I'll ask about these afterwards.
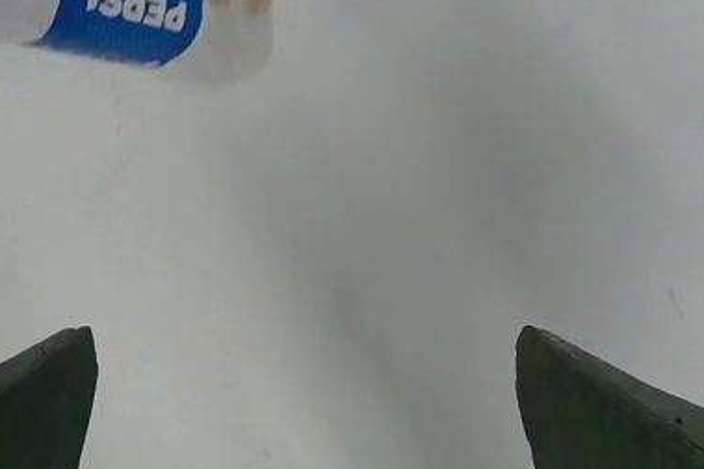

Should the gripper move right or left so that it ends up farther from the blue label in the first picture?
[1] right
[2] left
1
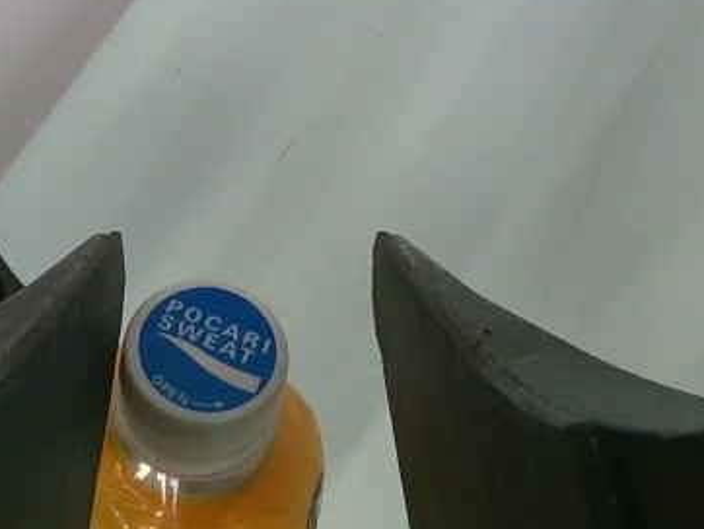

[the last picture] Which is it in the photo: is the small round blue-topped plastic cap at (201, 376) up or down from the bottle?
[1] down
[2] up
2
